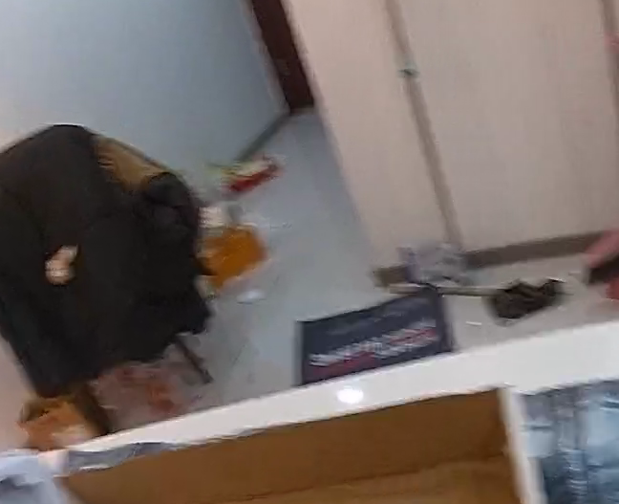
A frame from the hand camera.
Operator: So how far away from us is point (497,276) in this picture?
A. 1.61 m
B. 5.68 m
C. 3.03 m
Robot: A
Operator: So how far away from us is point (63,127) in this picture?
A. 0.65 m
B. 1.38 m
C. 2.91 m
Robot: B
Operator: So how far away from us is point (164,327) in this picture?
A. 0.73 m
B. 1.51 m
Robot: B
